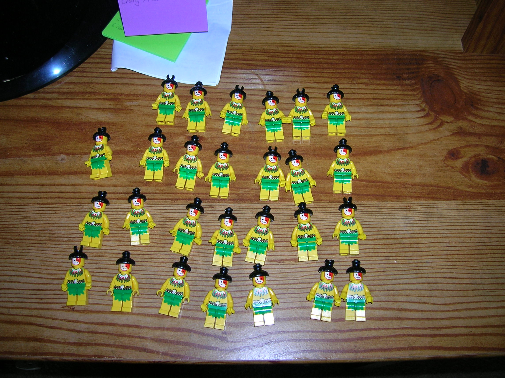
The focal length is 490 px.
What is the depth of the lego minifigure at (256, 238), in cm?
40.3
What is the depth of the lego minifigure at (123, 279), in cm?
39.3
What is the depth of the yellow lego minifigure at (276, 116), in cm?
44.4
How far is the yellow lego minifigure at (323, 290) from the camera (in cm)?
39.3
